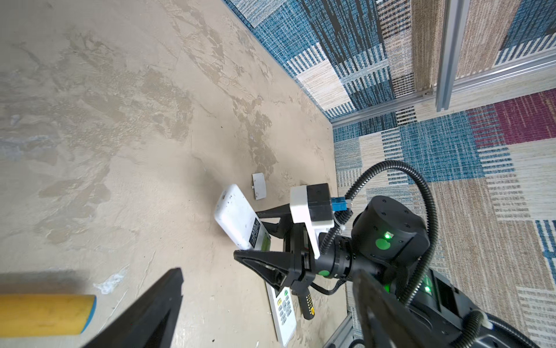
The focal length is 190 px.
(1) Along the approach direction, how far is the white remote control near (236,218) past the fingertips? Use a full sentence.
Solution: Depth-wise, along the approach, the white remote control near (236,218) lies in front of the fingers by 5.1 in.
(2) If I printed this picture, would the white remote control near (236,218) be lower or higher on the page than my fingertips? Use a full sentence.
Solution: The white remote control near (236,218) is higher in the picture.
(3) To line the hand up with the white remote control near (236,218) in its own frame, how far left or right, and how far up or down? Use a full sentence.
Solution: Move the gripper 1.4 in to the left and 2.9 in down.
